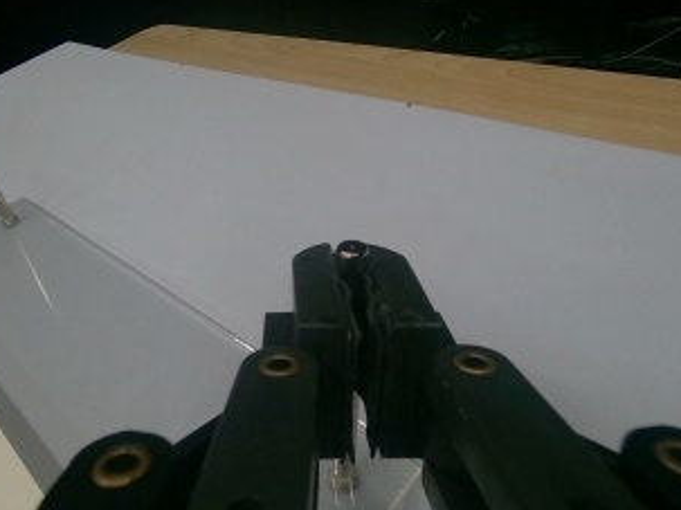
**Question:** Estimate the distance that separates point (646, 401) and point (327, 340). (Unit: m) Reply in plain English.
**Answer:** Measured in 3D, the distance from point (646, 401) to point (327, 340) is 0.102 m.

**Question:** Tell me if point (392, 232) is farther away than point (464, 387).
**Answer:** yes

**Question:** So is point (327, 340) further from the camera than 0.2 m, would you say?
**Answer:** no

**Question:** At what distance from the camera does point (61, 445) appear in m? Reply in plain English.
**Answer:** The camera's distance to point (61, 445) comes out to 0.144 m.

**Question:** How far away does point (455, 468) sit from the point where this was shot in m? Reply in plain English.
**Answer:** From the lens, point (455, 468) is about 0.070 m away.

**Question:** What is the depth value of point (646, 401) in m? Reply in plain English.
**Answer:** Relative to the camera, point (646, 401) sits at a depth of 0.133 m.

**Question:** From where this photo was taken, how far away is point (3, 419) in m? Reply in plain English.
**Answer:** The z-distance from the camera to point (3, 419) is 0.154 m.

